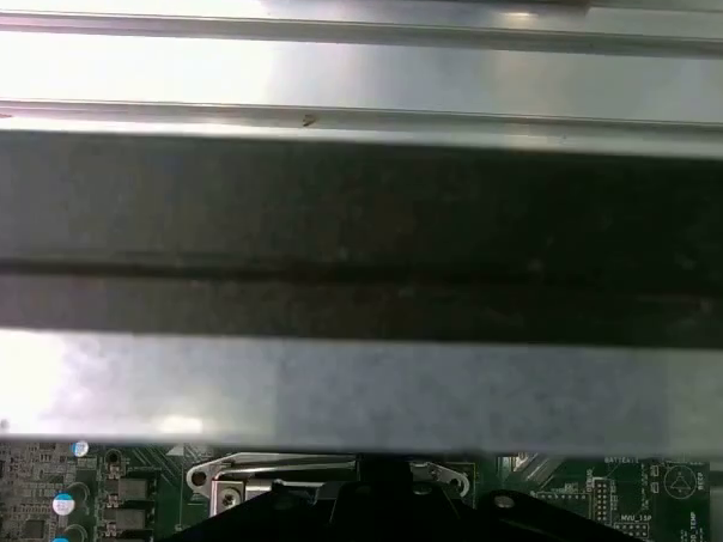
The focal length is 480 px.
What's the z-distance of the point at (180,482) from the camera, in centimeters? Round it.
About 17 centimeters.

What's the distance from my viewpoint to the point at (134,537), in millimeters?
About 163 millimeters.

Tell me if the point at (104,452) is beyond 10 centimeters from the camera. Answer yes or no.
Yes.

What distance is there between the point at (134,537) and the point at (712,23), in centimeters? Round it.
About 33 centimeters.

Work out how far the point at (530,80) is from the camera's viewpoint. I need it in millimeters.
About 216 millimeters.

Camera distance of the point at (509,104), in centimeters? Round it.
About 22 centimeters.

